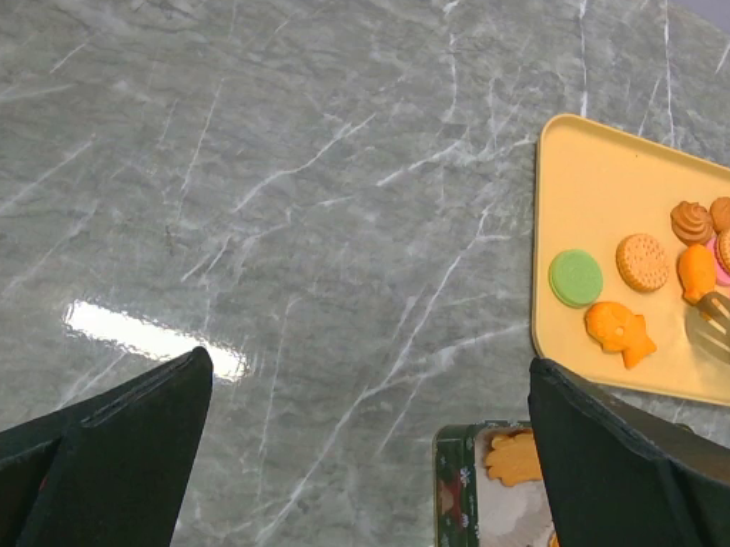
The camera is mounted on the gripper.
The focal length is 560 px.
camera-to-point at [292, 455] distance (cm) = 33.4
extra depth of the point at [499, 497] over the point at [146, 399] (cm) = 24.2
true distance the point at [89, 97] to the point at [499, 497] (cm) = 36.6
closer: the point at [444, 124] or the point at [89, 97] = point at [89, 97]
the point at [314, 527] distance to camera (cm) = 32.5
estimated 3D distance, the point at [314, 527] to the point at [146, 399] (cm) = 24.8
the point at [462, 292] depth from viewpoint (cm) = 39.9
